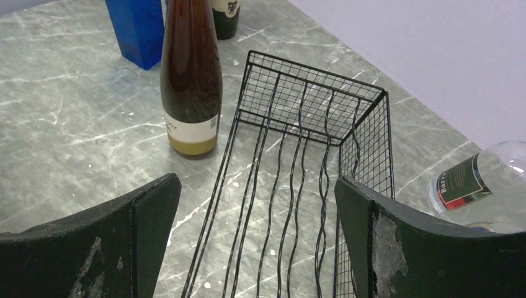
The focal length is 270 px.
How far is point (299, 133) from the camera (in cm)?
44.5
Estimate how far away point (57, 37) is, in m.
0.477
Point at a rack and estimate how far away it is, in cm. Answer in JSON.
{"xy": [311, 117], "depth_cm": 51.3}
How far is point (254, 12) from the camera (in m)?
0.636
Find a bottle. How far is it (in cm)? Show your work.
Position in the image: (190, 67)
Opposite edges: (160, 79), (221, 79)
Size in pixels = 221 - 160 = 61 px
Physical size ≈ 6.6 cm
Depth = focal length * physical size / size in pixels = 270 * 6.6 / 61 = 29.2 cm
